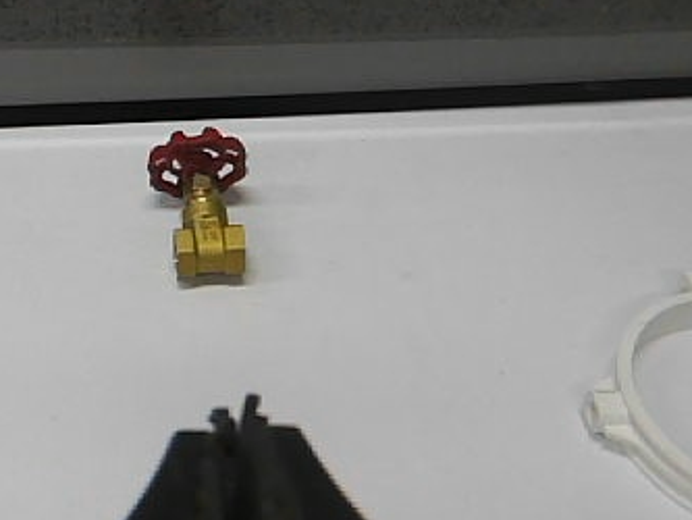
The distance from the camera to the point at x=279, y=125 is 59 centimeters.
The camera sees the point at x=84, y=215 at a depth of 52 centimeters.
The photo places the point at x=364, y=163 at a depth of 58 centimeters.
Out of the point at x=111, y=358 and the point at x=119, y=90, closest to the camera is the point at x=111, y=358.
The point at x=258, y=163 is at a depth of 57 centimeters.
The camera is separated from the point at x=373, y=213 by 55 centimeters.
